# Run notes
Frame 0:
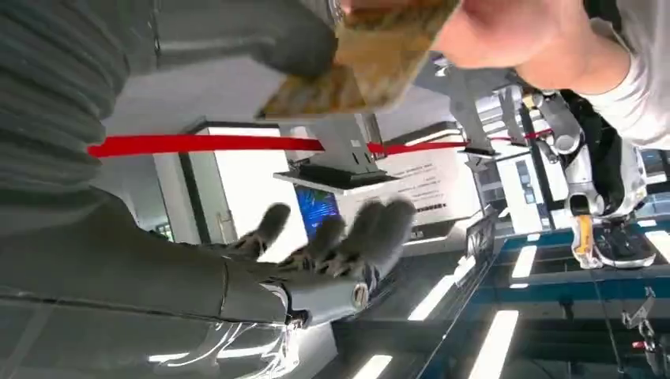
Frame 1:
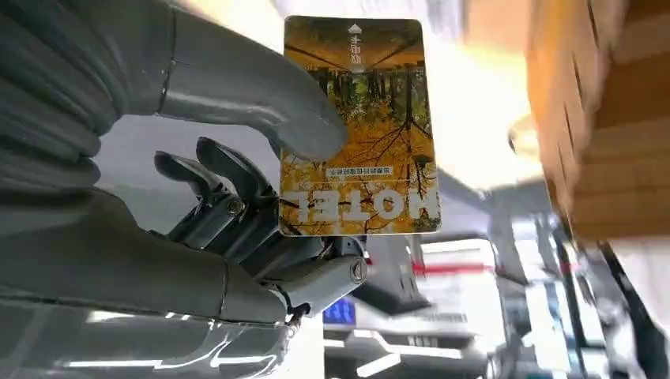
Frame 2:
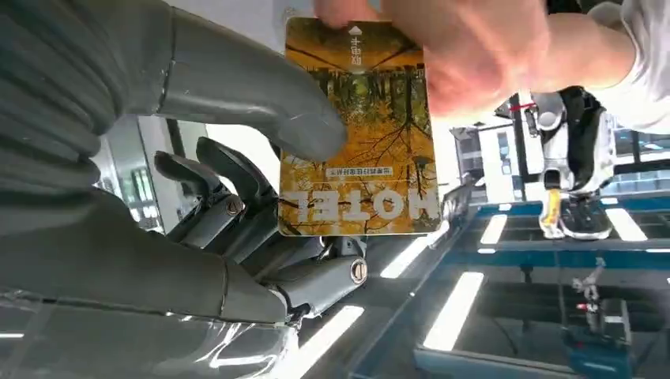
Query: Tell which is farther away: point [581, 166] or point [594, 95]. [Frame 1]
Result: Point [581, 166].
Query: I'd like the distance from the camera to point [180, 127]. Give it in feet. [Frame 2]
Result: 10.4 feet.
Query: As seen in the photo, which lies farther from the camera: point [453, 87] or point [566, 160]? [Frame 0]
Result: Point [453, 87].
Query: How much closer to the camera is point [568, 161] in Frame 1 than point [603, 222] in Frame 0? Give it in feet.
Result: 4.6 feet.
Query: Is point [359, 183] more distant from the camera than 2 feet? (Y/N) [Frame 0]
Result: Y.
